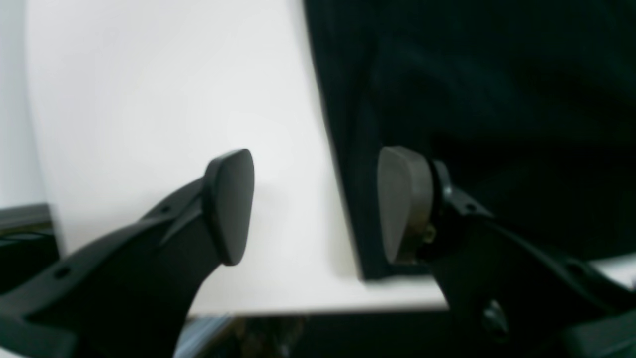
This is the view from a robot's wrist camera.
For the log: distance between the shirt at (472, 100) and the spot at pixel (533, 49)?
~4.3 cm

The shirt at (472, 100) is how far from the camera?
~17.5 cm

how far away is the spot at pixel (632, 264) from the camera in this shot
~15.2 cm

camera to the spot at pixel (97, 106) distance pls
~26.5 cm

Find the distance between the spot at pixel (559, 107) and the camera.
~15.9 cm

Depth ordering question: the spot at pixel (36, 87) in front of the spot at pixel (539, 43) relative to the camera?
No

